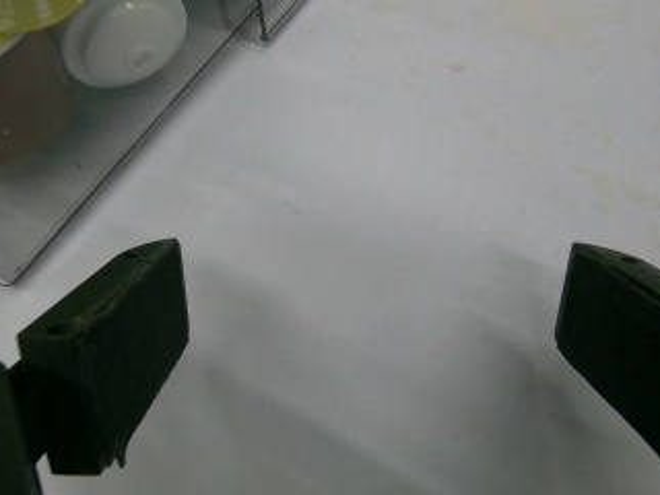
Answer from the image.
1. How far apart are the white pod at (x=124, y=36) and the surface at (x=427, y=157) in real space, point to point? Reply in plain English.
Looks like 0.093 m.
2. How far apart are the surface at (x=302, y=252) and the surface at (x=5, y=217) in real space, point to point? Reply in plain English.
Looks like 0.086 m.
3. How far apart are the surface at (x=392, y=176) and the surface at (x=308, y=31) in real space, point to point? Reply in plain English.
Looks like 0.074 m.
